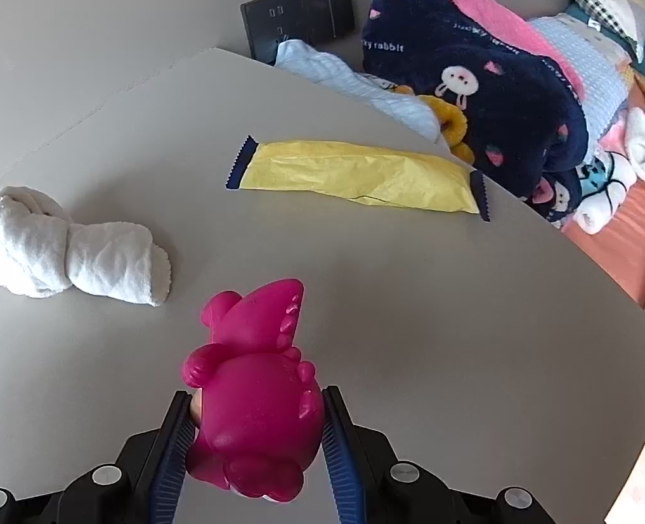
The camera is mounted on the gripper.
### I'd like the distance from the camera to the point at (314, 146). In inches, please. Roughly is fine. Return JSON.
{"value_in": 9}

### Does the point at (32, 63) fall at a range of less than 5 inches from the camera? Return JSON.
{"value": false}

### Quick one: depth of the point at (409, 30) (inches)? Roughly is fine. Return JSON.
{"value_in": 16}

